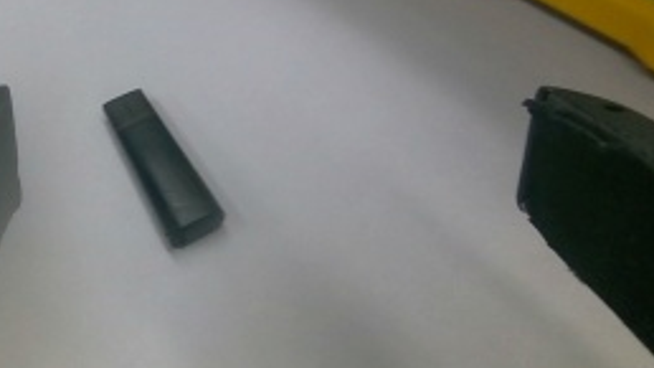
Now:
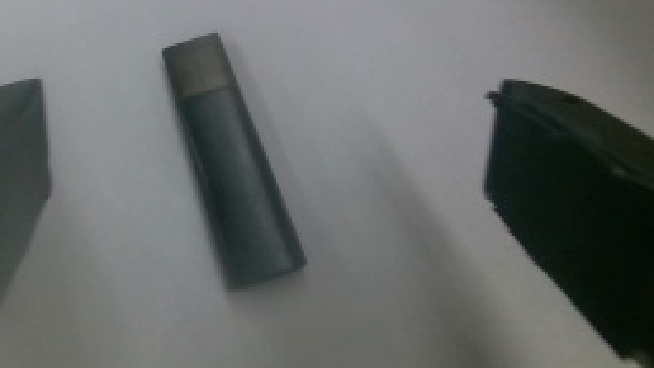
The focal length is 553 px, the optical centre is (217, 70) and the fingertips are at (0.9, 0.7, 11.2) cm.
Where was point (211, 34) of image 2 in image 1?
[136, 89]
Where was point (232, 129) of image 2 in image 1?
[158, 141]
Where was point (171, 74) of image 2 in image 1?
[110, 119]
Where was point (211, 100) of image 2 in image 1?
[140, 127]
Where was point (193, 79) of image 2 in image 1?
[126, 117]
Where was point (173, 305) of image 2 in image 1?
[131, 274]
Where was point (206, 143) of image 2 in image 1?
[140, 156]
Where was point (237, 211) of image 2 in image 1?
[169, 189]
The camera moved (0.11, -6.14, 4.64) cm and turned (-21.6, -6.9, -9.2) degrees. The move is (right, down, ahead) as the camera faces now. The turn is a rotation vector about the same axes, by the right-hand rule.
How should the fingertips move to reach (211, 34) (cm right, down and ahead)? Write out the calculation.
Match in image 1: (136, 89)
Lens distortion: small
With the camera's turn undone = (136, 89) rotated by (21.6, 6.9, 9.2) degrees = (216, -134)
Disparity in y = -134 - 34 = -168 px
Pixels from centre = -134 - 70 = -204 px
Depth = (focal length * move down - pixels from centre * move ahead) / disparity = (553 * (-6.14) - (-204) * 4.64) / (-168) = (-3395.42 - (-946.56)) / (-168) = -2448.86 / (-168) = 14.6 cm
Right of the camera = (x - centre x) * depth / focal length = (211 - 217) * 14.6 / 553 = -0.2 cm
Down from the camera = (y - centre y) * depth / focal length = (34 - 70) * 14.6 / 553 = -1.0 cm
From the fingertips = (right, down, depth) - fingertips = (-0.2, -1.0, 14.6) - (0.9, 0.7, 11.2) = (-1.1, -1.7, 3.4) cm
Would the fingertips close on that exact spot? no
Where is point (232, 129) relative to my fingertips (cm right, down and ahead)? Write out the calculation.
Match in image 1: (158, 141)
Lens distortion: small
With the camera's turn undone = (158, 141) rotated by (21.6, 6.9, 9.2) degrees = (231, -75)
Disparity in y = -75 - 129 = -204 px
Pixels from centre = -75 - 70 = -145 px
Depth = (focal length * move down - pixels from centre * move ahead) / disparity = (553 * (-6.14) - (-145) * 4.64) / (-204) = (-3395.42 - (-672.8)) / (-204) = -2722.62 / (-204) = 13.3 cm
Right of the camera = (x - centre x) * depth / focal length = (232 - 217) * 13.3 / 553 = 0.4 cm
Down from the camera = (y - centre y) * depth / focal length = (129 - 70) * 13.3 / 553 = 1.4 cm
From the fingertips = (right, down, depth) - fingertips = (0.4, 1.4, 13.3) - (0.9, 0.7, 11.2) = (-0.5, 0.7, 2.1) cm
Would the fingertips close on that exact spot? no
